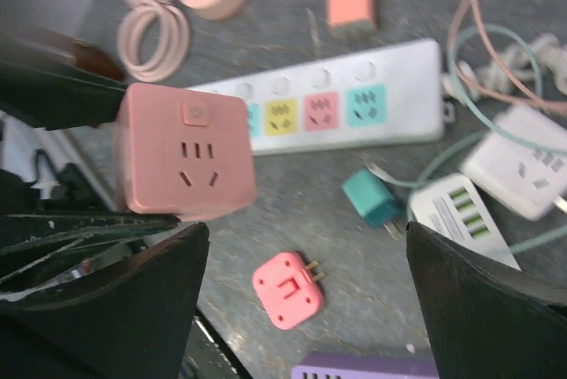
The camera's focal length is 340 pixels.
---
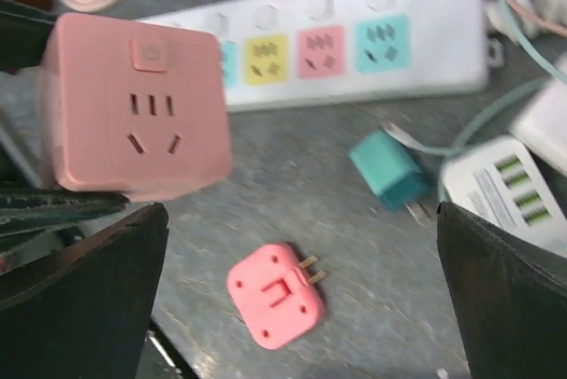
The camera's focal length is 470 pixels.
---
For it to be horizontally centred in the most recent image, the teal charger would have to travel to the left.
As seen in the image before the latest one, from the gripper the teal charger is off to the right.
